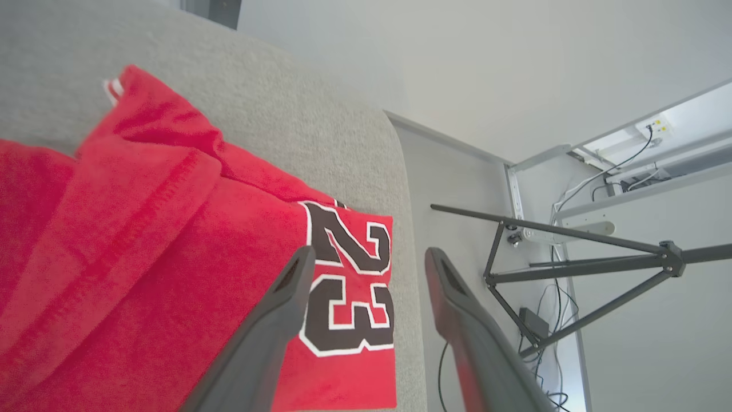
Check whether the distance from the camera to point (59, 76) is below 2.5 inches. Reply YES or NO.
NO

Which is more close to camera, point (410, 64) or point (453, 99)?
point (410, 64)

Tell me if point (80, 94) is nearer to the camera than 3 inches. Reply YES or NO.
NO

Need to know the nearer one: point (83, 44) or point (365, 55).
point (83, 44)

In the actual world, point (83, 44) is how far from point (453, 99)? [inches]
23.4 inches

